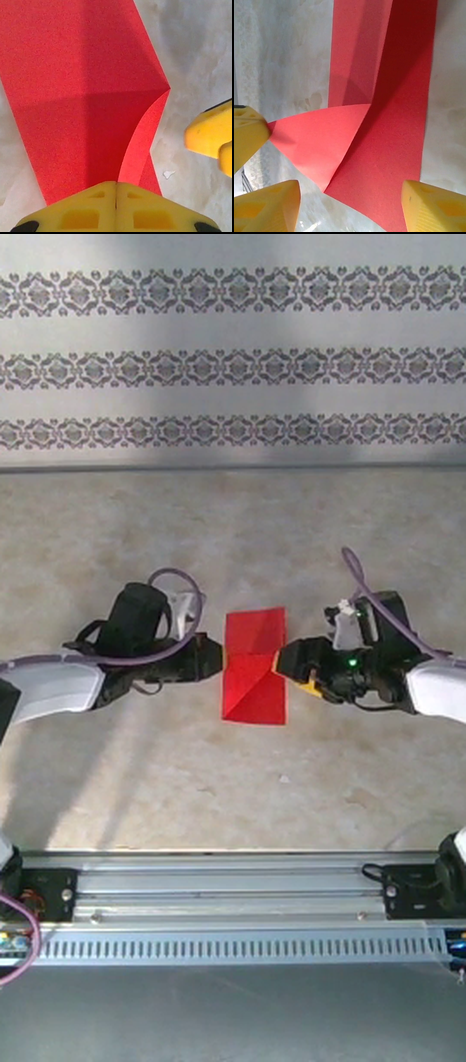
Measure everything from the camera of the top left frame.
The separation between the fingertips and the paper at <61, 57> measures 10cm.
